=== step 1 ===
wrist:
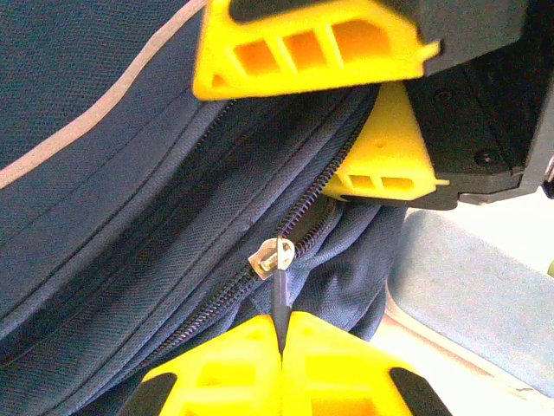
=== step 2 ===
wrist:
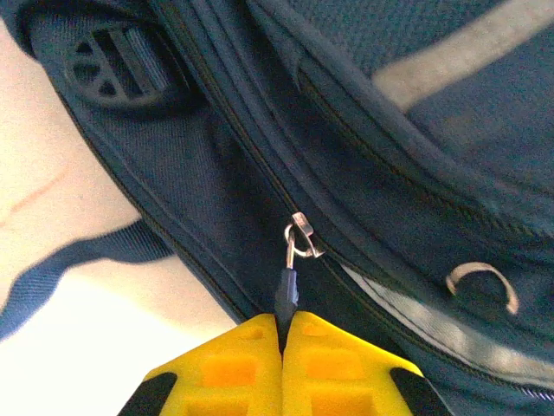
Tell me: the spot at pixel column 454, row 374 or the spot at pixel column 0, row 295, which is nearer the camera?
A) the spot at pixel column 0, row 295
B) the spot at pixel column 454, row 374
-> B
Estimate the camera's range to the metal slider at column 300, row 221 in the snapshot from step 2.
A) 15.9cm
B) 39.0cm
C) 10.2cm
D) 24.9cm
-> C
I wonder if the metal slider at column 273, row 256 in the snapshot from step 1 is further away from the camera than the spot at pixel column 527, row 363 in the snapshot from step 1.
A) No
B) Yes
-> A
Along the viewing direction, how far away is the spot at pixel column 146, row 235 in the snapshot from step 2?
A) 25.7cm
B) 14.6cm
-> B
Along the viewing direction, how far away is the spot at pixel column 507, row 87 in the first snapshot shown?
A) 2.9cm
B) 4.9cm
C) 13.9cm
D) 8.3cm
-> D
